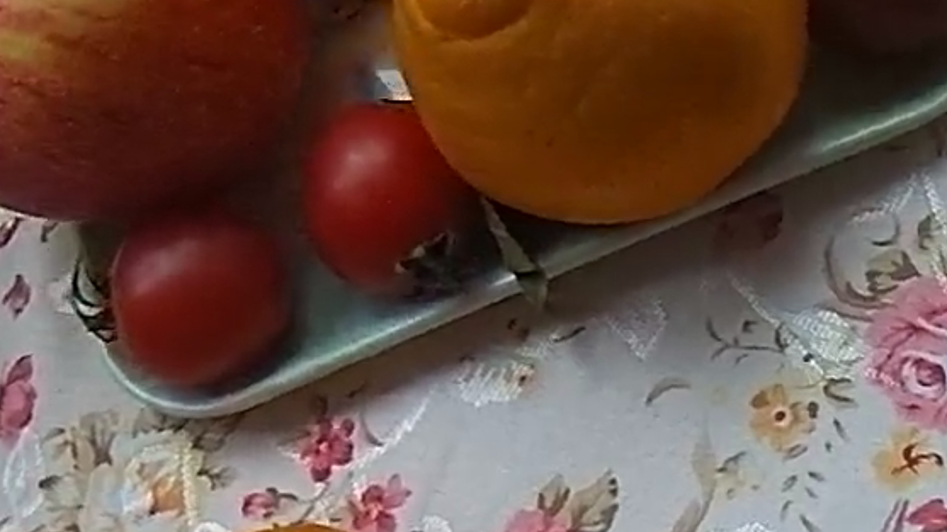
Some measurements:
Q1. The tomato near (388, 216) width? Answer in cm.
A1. 3.0 cm.

